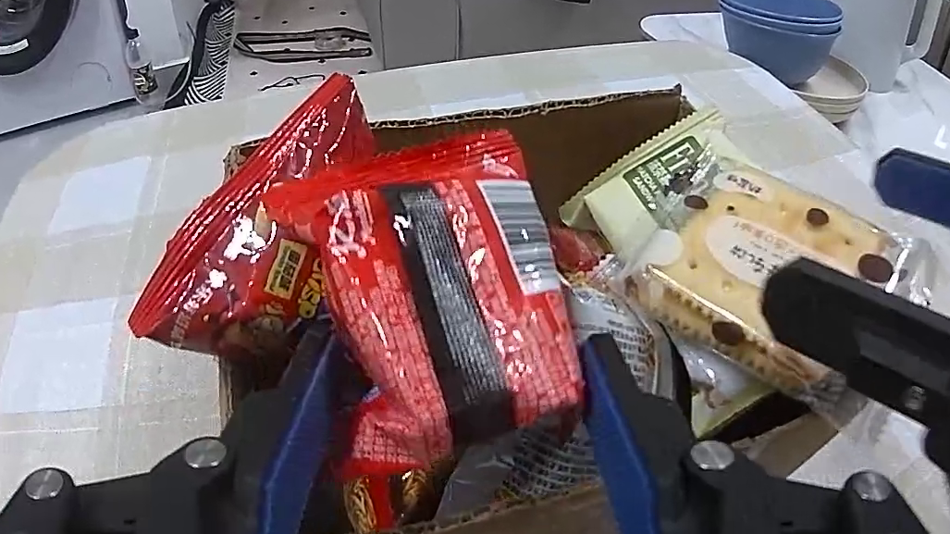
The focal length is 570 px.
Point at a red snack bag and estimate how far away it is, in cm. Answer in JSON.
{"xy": [431, 240], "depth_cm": 11.7}
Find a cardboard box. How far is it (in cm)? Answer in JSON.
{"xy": [570, 140], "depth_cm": 32.0}
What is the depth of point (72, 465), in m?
0.27
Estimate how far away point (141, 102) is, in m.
1.77
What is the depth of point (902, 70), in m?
1.05
